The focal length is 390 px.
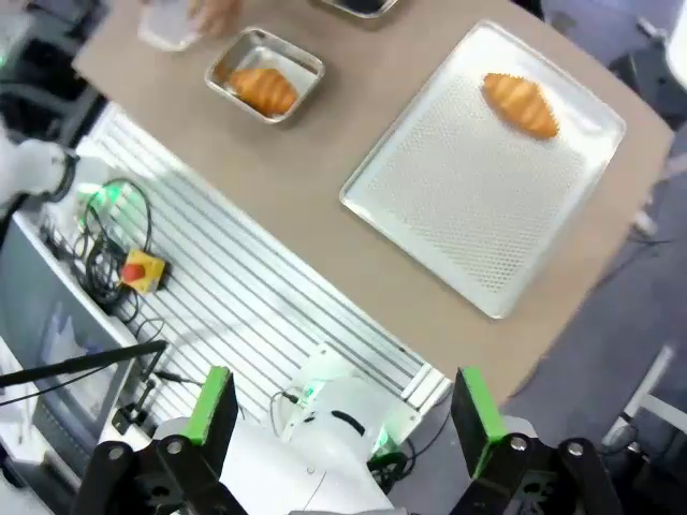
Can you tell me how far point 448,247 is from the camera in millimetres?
565

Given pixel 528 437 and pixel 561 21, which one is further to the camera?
pixel 561 21

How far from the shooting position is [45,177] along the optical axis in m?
0.637

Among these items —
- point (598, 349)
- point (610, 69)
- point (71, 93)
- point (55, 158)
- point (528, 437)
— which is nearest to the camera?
point (528, 437)

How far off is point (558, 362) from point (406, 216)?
45.45 inches

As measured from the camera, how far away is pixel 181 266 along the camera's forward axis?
783 mm

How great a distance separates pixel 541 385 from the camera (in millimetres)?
1346

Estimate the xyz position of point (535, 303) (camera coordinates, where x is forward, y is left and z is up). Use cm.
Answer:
(54.3, -28.7, -5.8)

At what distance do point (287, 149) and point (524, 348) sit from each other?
48.6cm

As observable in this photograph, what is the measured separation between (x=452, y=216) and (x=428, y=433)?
3.620 feet

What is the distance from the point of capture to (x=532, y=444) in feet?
0.305

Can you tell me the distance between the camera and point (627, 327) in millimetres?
1287

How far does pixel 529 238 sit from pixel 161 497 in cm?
57.4

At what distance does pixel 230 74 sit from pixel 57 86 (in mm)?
1719

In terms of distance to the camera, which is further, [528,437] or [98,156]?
[98,156]

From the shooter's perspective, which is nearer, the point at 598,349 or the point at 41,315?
the point at 41,315

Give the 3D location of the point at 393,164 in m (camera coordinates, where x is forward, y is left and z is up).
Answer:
(0.580, -0.074, 0.152)

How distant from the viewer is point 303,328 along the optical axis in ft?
2.426

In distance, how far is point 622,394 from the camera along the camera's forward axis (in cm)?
128.0

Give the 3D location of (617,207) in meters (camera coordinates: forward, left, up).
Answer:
(0.521, -0.441, 0.093)

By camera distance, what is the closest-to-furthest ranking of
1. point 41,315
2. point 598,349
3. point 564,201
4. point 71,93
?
point 564,201 → point 41,315 → point 598,349 → point 71,93

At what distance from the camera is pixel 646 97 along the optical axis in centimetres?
89.9

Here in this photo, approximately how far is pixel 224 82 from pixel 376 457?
0.713 m
